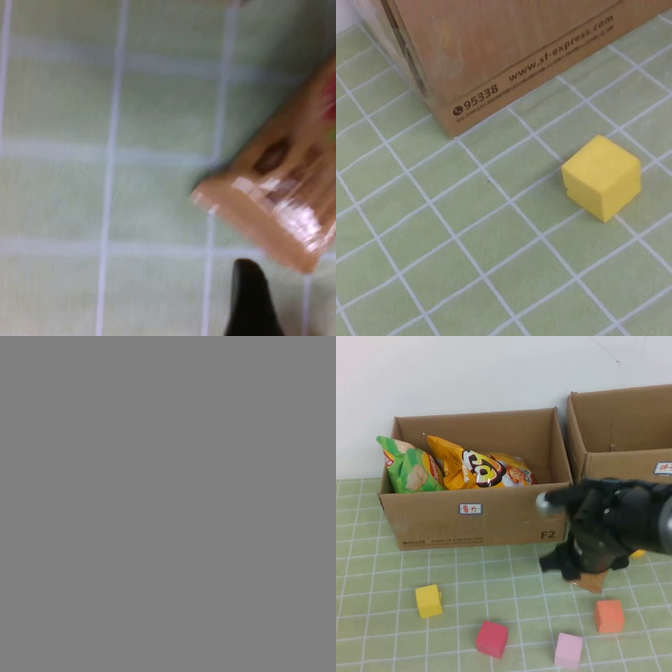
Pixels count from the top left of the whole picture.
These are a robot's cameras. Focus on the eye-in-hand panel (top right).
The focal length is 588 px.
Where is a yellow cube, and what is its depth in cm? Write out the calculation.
Pixel: (601, 177)
Endpoints: (575, 201), (629, 153)
Size in the image = sqrt((629 - 575)^2 + (201 - 153)^2) = 72 px
Real size: about 4.8 cm
Distance from the camera = focal length * real size / size in the image = 588 * 4.8 / 72 = 39.2 cm
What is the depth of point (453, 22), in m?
0.39
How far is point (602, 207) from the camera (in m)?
0.39
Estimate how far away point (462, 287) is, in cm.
40.6
